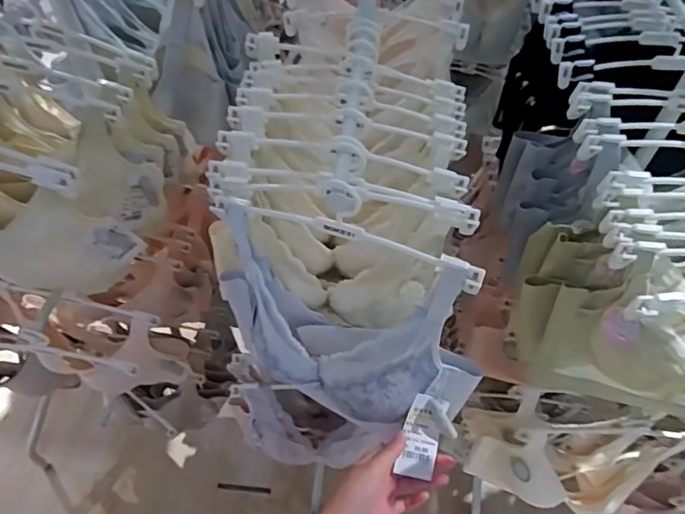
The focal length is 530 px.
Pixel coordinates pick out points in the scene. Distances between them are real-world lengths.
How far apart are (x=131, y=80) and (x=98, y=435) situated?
119.0cm

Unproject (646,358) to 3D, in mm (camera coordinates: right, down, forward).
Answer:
(300, 100, 525)

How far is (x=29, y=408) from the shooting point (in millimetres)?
1506

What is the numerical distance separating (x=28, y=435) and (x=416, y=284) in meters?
1.331

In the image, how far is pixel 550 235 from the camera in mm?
634

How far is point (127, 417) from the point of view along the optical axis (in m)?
1.105

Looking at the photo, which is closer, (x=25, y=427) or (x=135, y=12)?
(x=135, y=12)

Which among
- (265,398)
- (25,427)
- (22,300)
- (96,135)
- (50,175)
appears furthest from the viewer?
(25,427)

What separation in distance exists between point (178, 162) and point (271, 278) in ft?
1.026

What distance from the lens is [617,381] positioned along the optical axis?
573 millimetres

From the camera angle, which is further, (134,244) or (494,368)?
(494,368)

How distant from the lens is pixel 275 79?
65.4cm

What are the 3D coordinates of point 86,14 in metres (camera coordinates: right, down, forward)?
(-0.390, -0.370, 0.811)

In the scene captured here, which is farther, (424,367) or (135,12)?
(135,12)

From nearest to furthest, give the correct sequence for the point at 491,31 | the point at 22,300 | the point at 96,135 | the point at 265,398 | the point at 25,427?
the point at 96,135 → the point at 265,398 → the point at 22,300 → the point at 25,427 → the point at 491,31

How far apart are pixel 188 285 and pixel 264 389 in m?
0.308

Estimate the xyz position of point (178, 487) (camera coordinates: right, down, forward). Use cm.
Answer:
(-45.2, 63.7, 146.8)

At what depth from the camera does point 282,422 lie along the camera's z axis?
77.4 cm

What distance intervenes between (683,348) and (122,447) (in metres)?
1.430

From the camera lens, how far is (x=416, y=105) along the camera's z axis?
0.698m

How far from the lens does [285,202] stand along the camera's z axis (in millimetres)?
598

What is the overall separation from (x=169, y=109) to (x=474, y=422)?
0.743 meters

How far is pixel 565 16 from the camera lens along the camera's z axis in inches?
29.84
